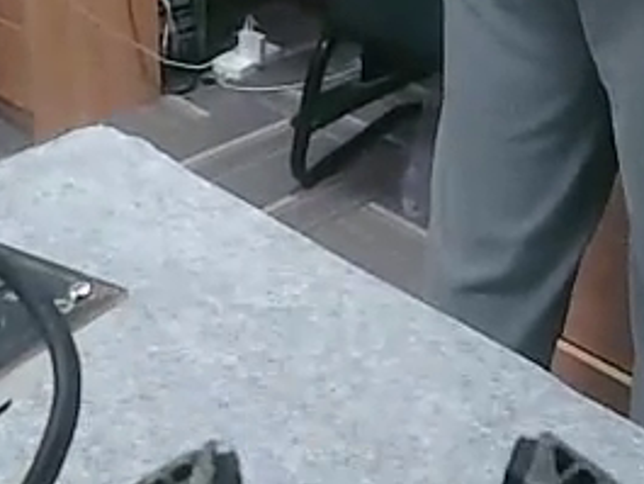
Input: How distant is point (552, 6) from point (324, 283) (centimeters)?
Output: approximately 28.5 cm
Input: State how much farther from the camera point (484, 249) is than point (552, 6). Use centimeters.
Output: approximately 14.2 cm
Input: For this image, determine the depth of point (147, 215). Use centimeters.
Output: approximately 67.7 cm
